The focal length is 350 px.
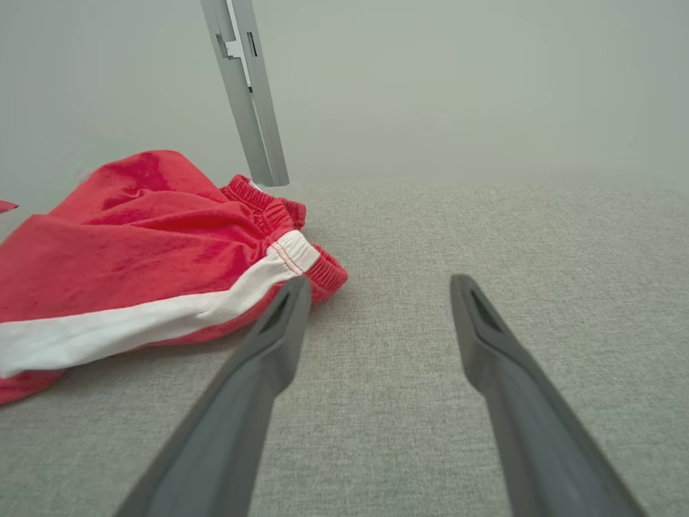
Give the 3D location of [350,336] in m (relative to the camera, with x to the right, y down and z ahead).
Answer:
(0.004, 0.046, 0.208)

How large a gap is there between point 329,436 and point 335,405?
1.5 centimetres

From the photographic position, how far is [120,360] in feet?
0.693

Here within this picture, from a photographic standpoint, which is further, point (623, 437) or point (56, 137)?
point (56, 137)

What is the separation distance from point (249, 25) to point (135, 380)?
572 millimetres

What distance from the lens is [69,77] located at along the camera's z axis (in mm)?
630

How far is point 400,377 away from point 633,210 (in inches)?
10.91

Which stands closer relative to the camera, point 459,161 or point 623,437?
point 623,437

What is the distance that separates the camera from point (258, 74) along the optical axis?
607 millimetres

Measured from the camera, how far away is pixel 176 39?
1.922 ft

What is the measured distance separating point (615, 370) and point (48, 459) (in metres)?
0.285

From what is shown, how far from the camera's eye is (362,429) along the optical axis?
16.5 centimetres

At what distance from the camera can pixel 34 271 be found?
185 mm

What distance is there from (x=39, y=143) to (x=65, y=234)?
2.348 ft

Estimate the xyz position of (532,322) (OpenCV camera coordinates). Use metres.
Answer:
(0.112, 0.038, 0.203)

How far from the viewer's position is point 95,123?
2.218 ft

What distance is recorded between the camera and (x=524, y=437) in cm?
6.1

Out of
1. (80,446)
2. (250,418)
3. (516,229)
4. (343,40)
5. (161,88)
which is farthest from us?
(161,88)

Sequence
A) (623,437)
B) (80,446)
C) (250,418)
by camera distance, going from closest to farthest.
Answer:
1. (250,418)
2. (623,437)
3. (80,446)

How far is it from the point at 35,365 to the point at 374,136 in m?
0.586

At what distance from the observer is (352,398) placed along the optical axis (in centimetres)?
17.7

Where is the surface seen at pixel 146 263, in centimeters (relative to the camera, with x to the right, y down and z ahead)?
(-10.4, 0.3, 19.3)

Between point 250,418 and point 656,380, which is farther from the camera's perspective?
point 656,380
